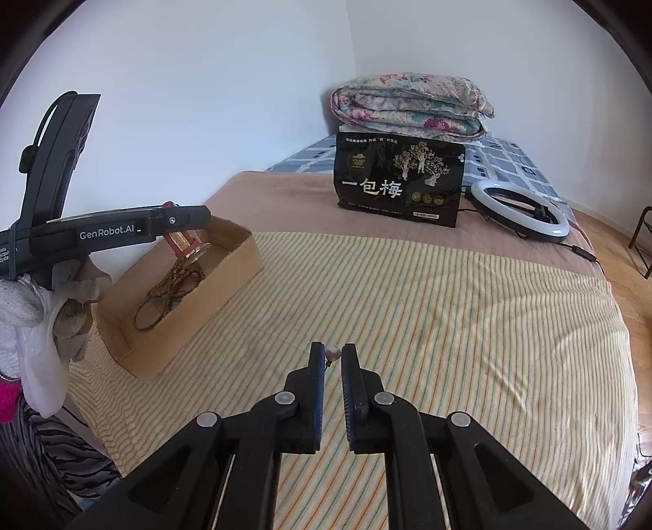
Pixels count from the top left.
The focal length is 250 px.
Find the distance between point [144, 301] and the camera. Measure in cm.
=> 35 cm
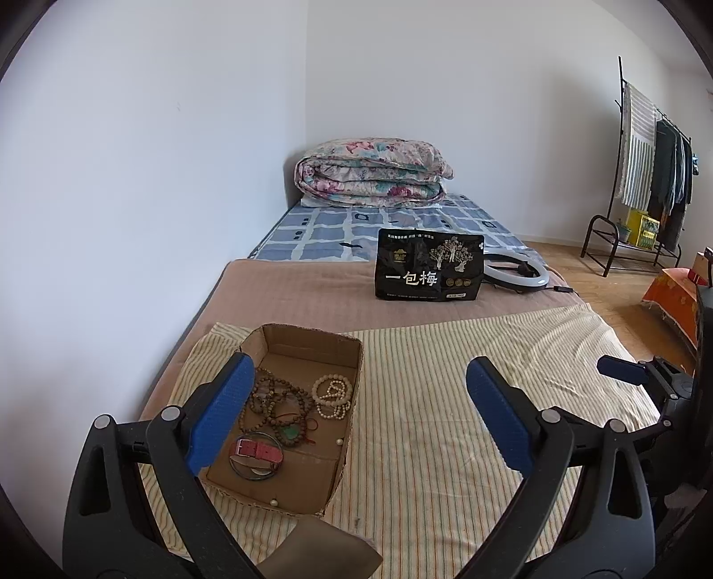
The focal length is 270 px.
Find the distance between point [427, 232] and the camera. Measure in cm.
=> 55 cm
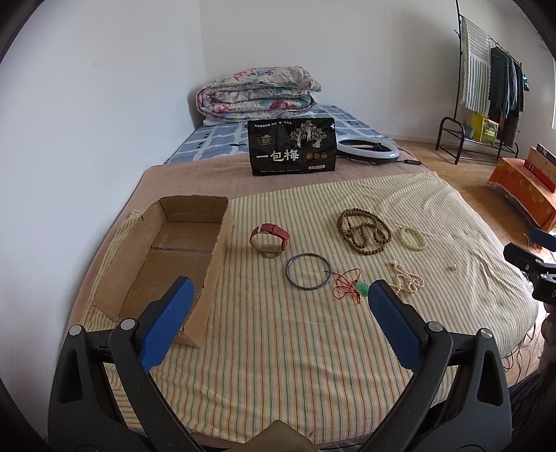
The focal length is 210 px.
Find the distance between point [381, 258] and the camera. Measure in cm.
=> 33 cm
